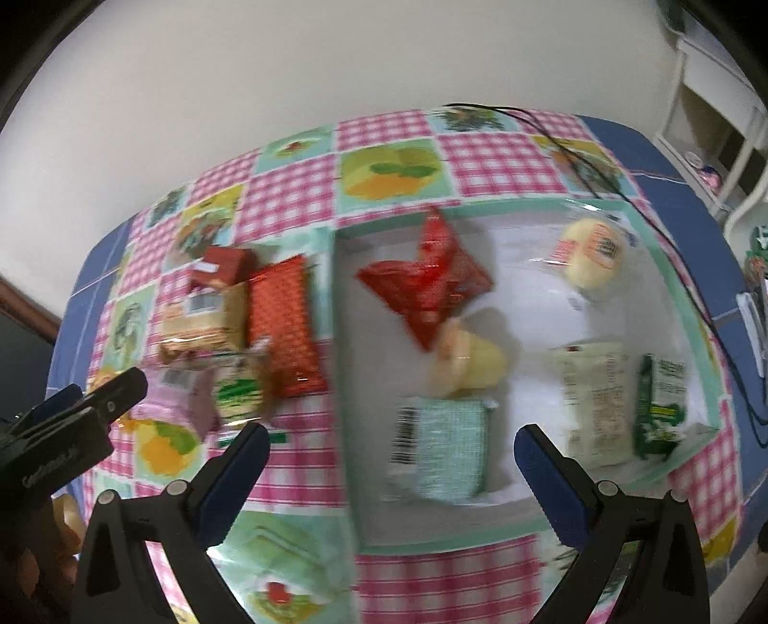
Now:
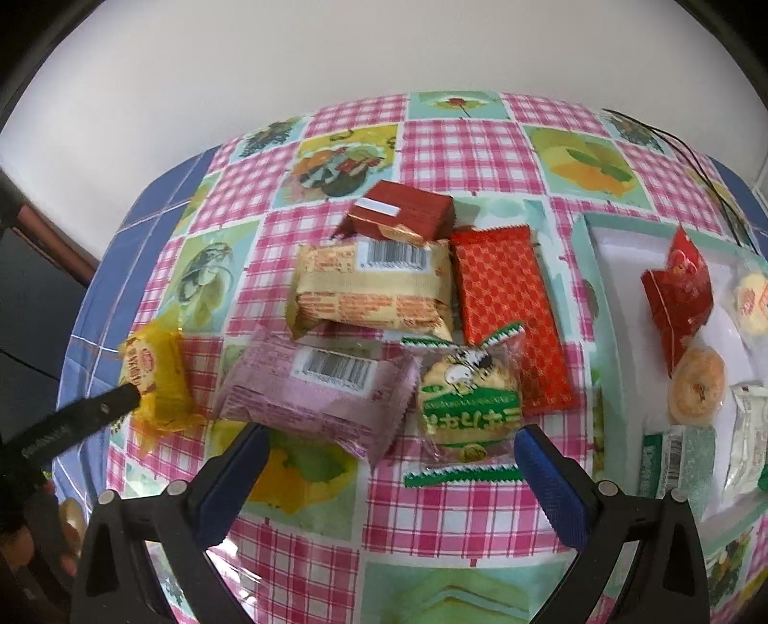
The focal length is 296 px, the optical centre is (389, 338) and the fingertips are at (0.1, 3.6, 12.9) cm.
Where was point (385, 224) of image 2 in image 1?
[206, 280]
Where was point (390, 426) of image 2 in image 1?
[208, 411]
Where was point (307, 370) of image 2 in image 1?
[162, 382]
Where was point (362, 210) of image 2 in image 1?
[198, 271]
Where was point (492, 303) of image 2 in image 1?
[265, 321]
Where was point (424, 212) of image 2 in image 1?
[228, 265]
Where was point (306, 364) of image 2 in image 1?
[162, 378]
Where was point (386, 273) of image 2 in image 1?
[198, 316]
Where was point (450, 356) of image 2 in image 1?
[225, 362]
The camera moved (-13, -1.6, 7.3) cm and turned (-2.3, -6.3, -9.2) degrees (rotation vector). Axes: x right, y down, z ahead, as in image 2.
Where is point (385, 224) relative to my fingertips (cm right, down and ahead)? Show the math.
Same point in image 1: (206, 280)
Lens distortion: too large to triangulate
Estimated depth ≈ 18.0 cm
Right of the camera ≈ -0.3 cm
Down from the camera ≈ -7.3 cm
From the fingertips = (right, down, depth) - fingertips = (-0.3, -7.3, 18.0) - (0.1, 3.6, 12.9) = (-0.4, -10.9, 5.1) cm
Between the fingers? no
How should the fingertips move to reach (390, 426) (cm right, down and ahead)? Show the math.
Same point in image 1: (208, 411)
Lens distortion: too large to triangulate
Estimated depth ≈ 14.4 cm
Right of the camera = (x - centre x) × depth / focal length = (390 - 389) × 14.4 / 296 = 0.0 cm
Down from the camera = (y - centre y) × depth / focal length = (426 - 338) × 14.4 / 296 = 4.3 cm
From the fingertips = (right, down, depth) - fingertips = (0.0, 4.3, 14.4) - (0.1, 3.6, 12.9) = (-0.1, 0.7, 1.5) cm
Between the fingers? maybe
